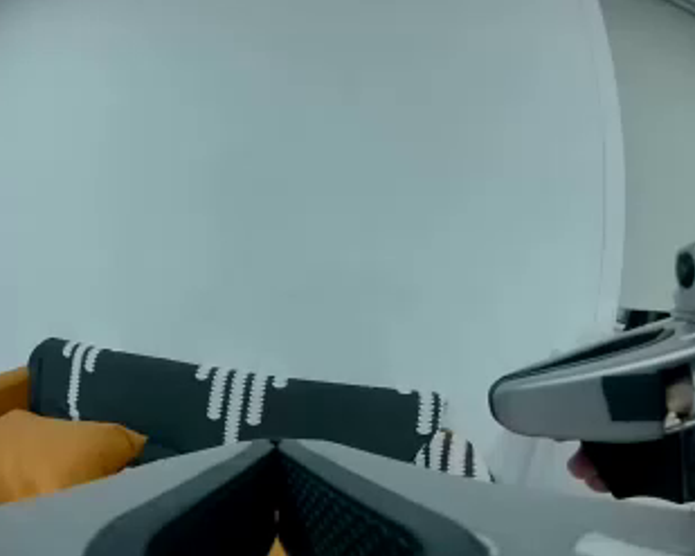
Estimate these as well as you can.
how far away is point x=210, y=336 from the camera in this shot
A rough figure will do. 43in
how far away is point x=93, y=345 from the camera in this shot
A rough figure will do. 42in
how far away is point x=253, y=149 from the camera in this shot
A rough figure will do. 41in
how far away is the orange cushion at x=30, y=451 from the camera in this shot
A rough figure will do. 22in
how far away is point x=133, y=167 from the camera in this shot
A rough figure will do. 41in
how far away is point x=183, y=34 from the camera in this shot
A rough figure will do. 41in
